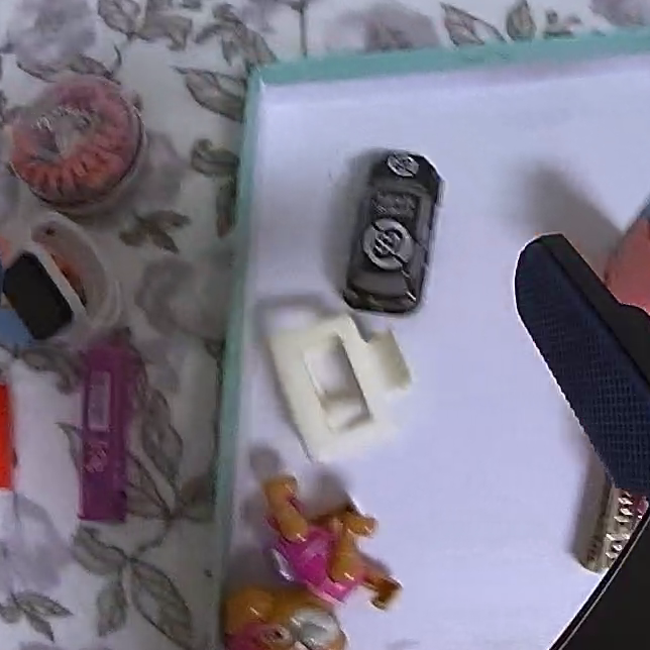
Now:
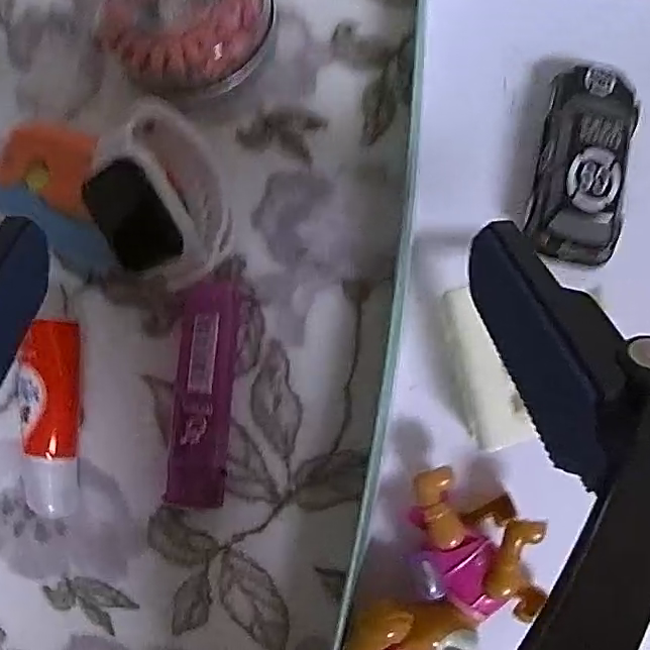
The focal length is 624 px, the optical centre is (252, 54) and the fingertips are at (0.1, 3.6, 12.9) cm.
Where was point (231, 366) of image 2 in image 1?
[123, 411]
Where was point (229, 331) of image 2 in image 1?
[120, 384]
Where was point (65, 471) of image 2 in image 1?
[3, 502]
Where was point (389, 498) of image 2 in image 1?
[246, 504]
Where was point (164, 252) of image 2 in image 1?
[60, 322]
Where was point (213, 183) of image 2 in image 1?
[101, 272]
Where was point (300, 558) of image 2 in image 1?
[192, 564]
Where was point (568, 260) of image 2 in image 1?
[380, 310]
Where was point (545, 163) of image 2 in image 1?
[355, 234]
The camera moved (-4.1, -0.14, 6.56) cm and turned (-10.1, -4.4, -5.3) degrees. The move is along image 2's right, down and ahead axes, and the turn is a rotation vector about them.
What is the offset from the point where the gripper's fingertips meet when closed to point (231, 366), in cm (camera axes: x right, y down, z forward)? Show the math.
Match in image 1: (123, 411)
Lens distortion: too large to triangulate
Depth by eye ≈ 19.0 cm
Right of the camera ≈ -0.7 cm
Down from the camera ≈ 10.4 cm
From the fingertips = (right, down, depth) − fingertips = (-0.7, 10.4, 19.0) − (0.1, 3.6, 12.9) = (-0.8, 6.8, 6.1) cm
Between the fingers? no
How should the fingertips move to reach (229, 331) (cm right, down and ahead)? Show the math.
Match in image 1: (120, 384)
Lens distortion: too large to triangulate
Depth by eye ≈ 19.4 cm
Right of the camera ≈ -0.8 cm
Down from the camera ≈ 9.3 cm
From the fingertips = (right, down, depth) − fingertips = (-0.8, 9.3, 19.4) − (0.1, 3.6, 12.9) = (-0.9, 5.7, 6.5) cm
Between the fingers? no
